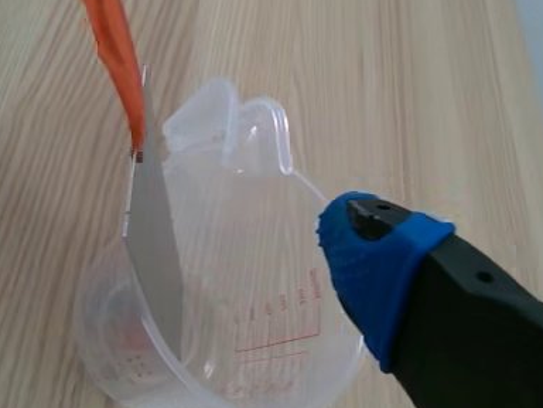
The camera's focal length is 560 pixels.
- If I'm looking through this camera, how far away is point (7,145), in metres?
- approximately 0.238 metres
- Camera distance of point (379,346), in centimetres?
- approximately 10.9 centimetres
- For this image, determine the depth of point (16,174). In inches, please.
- approximately 9.3 inches
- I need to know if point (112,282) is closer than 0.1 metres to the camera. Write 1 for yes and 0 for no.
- 0
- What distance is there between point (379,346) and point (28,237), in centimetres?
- approximately 17.3 centimetres
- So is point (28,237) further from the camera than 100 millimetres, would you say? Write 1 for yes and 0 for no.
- 1
